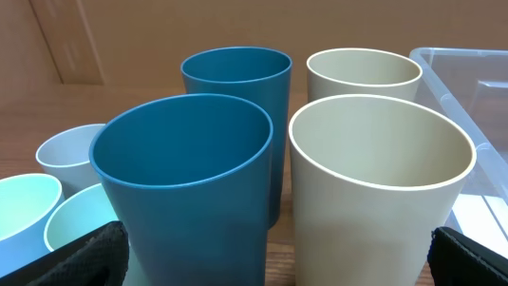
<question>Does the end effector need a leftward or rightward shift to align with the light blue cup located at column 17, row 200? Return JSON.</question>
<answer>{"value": "left"}</answer>
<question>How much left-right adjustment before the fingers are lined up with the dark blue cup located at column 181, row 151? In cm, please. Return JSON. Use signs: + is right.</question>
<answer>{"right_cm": -6.6}</answer>
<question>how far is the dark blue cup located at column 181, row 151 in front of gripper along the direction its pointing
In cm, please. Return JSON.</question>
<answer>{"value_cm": 10.8}</answer>
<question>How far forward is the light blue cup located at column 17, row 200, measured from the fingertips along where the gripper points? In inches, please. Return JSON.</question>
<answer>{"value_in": 5.3}</answer>
